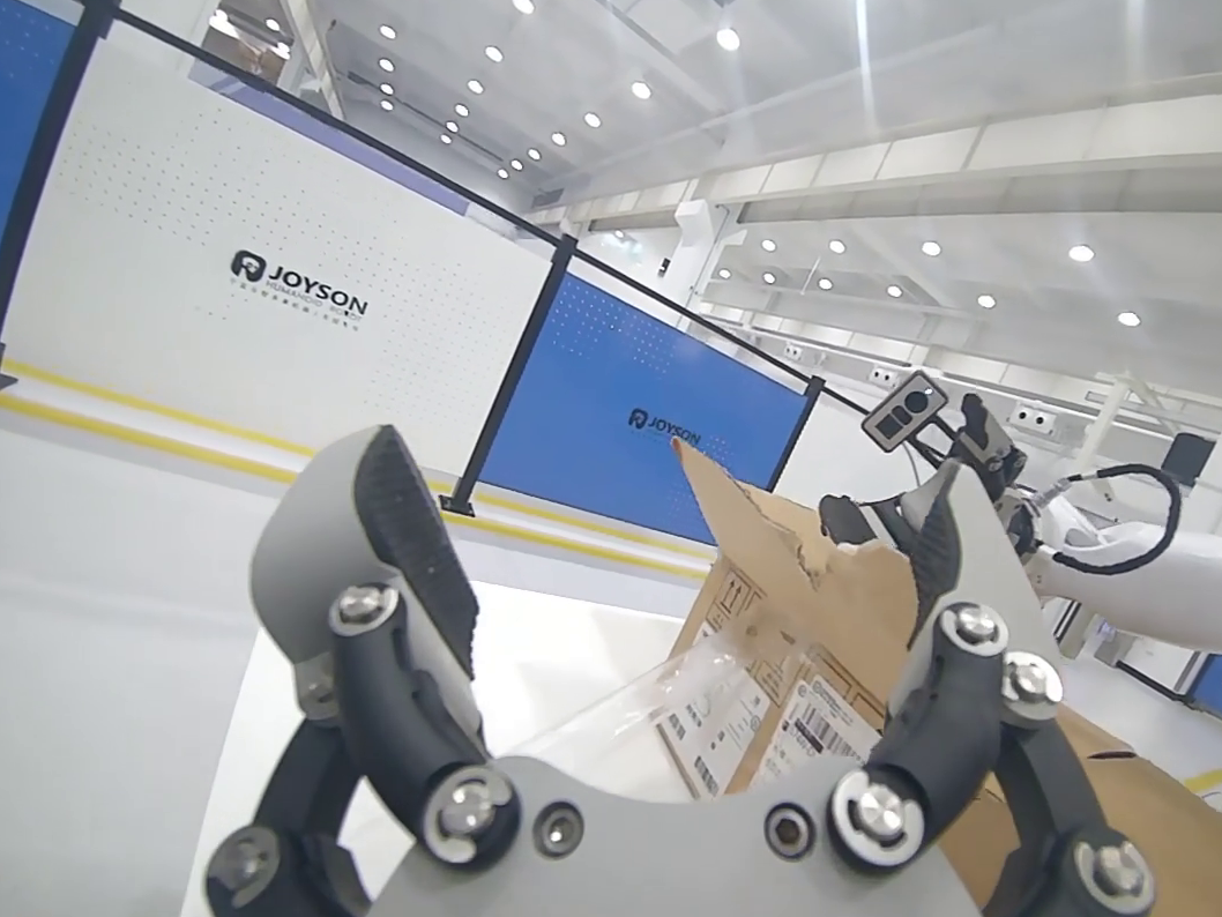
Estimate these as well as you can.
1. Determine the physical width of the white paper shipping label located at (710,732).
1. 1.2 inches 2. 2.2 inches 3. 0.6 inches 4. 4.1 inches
2.
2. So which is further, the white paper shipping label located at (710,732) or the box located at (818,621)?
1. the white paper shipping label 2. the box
1.
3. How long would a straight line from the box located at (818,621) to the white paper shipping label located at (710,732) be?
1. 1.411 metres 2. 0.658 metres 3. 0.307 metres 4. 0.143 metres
4.
